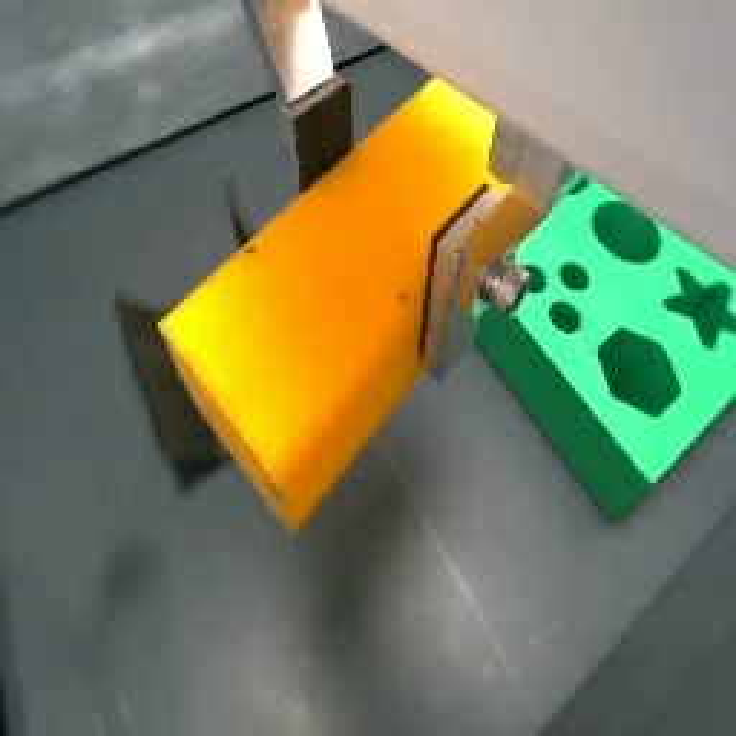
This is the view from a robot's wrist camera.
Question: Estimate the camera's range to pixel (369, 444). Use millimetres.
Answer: 322mm.

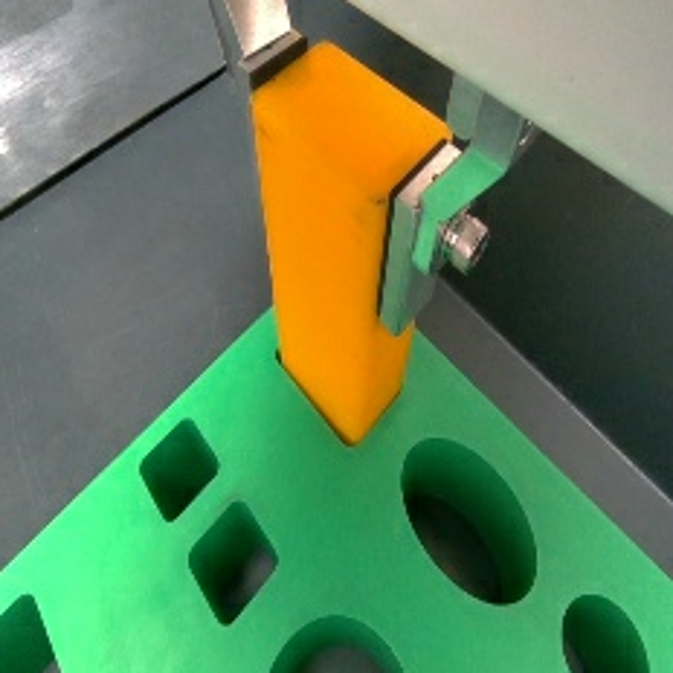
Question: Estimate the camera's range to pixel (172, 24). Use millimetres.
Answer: 383mm.

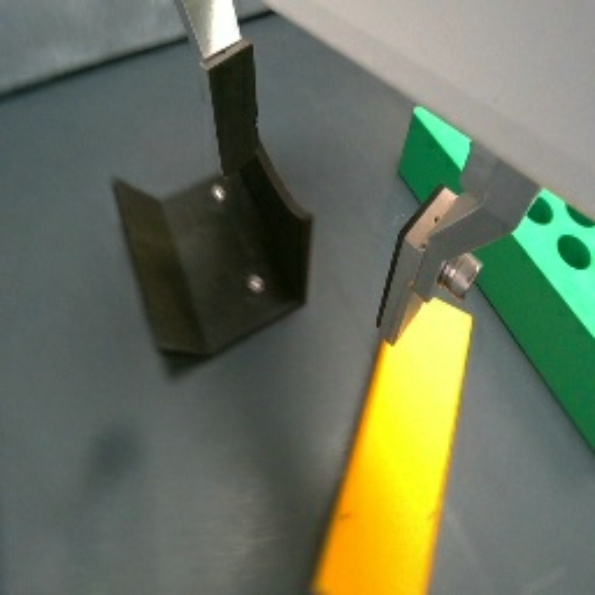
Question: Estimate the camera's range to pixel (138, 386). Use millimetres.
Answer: 246mm.

